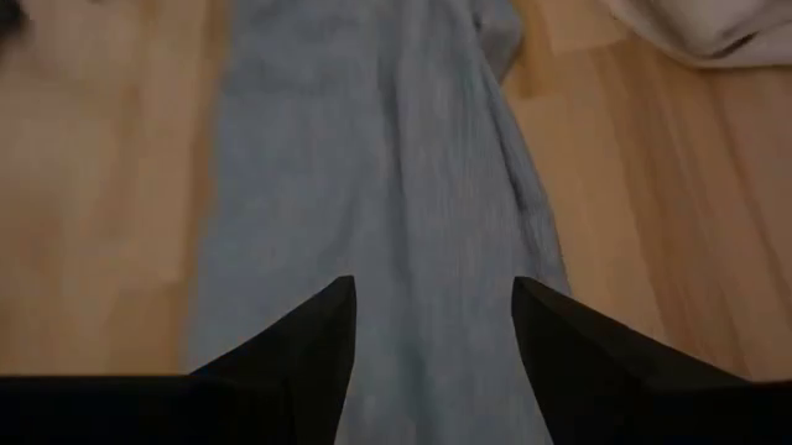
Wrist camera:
Q: What's the sideways correction so the jaws line up with the grey cloth at (380, 187)?
A. left: 2.1 centimetres B. right: 2.1 centimetres
A: A. left: 2.1 centimetres
Q: Tell me how much farther the gripper must advance to line up with the grey cloth at (380, 187).
A. 12.8 centimetres B. 19.3 centimetres
A: A. 12.8 centimetres
